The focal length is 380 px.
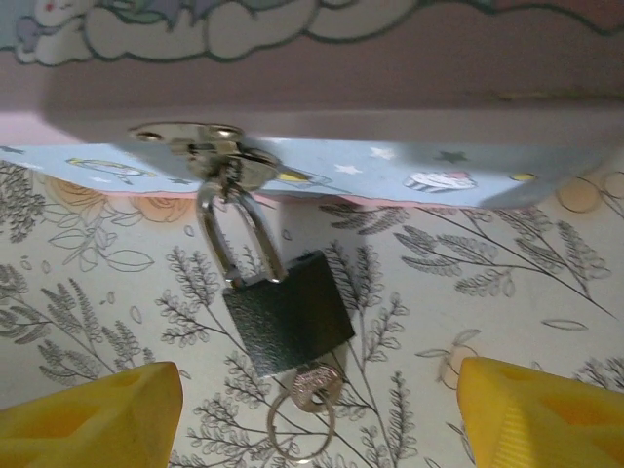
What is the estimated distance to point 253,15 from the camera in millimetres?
60

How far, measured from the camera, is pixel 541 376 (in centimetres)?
7.7

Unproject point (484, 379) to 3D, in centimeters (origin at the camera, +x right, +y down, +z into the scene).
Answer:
(3.6, 3.1, 8.0)

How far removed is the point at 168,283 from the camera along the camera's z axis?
140mm

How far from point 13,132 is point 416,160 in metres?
0.083

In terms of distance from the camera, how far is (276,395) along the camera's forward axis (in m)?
0.124

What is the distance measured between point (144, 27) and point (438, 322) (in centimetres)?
10.5

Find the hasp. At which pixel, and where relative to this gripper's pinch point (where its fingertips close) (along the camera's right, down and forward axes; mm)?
[209,156], offset (-24, -52, -12)

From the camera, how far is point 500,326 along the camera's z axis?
112 mm

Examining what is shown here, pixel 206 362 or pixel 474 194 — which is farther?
pixel 206 362

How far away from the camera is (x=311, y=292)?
108mm

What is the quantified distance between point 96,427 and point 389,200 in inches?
3.57

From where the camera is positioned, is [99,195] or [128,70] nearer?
[128,70]

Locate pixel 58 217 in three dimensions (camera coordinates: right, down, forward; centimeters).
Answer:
(-10.6, -0.7, 15.6)

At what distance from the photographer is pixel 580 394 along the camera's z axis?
0.071 meters

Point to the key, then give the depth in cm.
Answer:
(311, 382), 12.2 cm

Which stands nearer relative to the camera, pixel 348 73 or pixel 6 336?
pixel 348 73

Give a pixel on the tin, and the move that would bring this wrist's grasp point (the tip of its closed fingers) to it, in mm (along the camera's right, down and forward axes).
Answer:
(321, 118), offset (0, -54, -34)

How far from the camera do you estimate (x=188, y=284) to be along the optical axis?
13.8cm

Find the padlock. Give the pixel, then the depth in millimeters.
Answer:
[292,312], 107 millimeters

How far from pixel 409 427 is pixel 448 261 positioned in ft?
0.169
